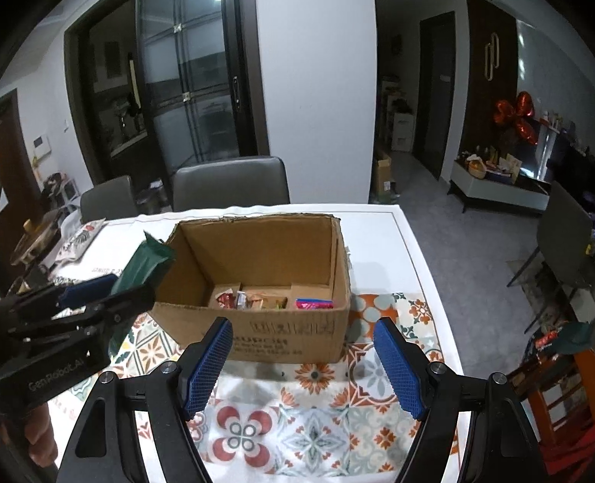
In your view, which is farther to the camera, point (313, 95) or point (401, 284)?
point (313, 95)

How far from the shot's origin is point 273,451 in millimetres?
201

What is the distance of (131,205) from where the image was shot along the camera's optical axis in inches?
29.37

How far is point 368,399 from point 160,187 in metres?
2.467

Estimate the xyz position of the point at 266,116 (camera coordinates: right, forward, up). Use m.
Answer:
(-0.167, 1.141, 0.682)

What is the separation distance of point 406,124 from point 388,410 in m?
3.495

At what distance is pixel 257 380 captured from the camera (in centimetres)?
28.1

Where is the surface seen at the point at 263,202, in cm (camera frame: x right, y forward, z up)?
(-9.6, 65.6, 11.0)

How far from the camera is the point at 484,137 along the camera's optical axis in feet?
5.273

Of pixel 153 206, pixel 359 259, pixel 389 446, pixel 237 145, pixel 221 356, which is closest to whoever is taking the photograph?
pixel 221 356

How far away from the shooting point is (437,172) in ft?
7.726

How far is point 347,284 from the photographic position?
0.708 ft

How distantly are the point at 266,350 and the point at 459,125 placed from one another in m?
2.533

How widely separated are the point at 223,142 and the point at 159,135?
49.1cm

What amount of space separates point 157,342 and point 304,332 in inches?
11.12

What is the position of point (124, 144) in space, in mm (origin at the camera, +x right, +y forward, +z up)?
(-1754, 1764, 1014)

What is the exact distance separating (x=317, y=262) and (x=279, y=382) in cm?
18.6

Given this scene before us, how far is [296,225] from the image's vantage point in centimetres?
31.4

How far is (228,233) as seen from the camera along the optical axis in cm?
32.7

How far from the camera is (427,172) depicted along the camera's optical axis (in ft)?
8.190

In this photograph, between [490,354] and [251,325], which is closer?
[251,325]

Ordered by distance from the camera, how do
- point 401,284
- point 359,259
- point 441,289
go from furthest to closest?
point 441,289 > point 359,259 > point 401,284

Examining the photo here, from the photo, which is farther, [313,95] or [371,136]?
[371,136]
